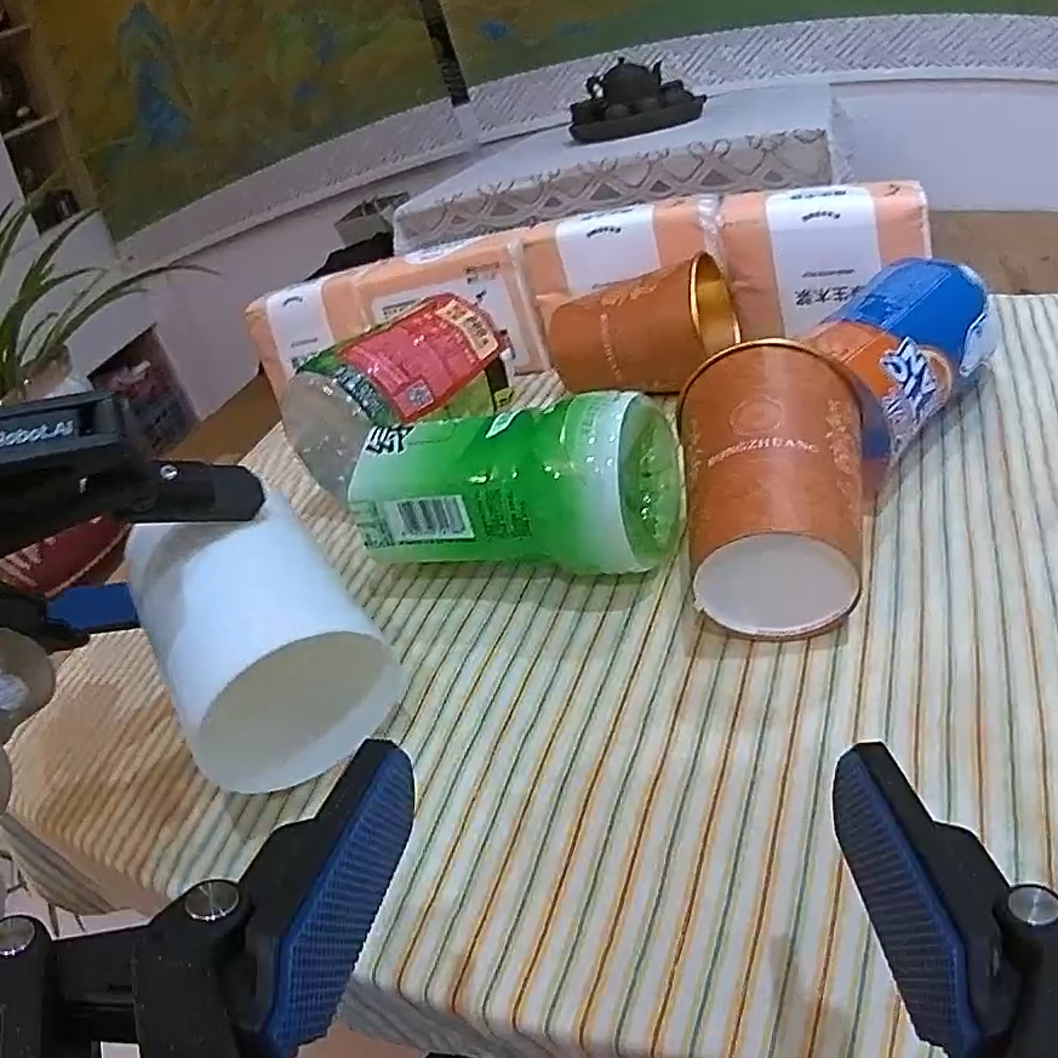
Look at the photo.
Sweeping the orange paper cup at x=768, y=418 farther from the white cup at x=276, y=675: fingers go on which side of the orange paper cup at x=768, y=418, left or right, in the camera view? Left
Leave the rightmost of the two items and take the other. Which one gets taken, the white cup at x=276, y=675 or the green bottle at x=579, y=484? The white cup
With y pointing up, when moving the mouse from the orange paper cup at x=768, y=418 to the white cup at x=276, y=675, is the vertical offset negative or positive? Negative
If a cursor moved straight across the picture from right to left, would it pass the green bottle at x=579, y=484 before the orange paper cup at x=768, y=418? No
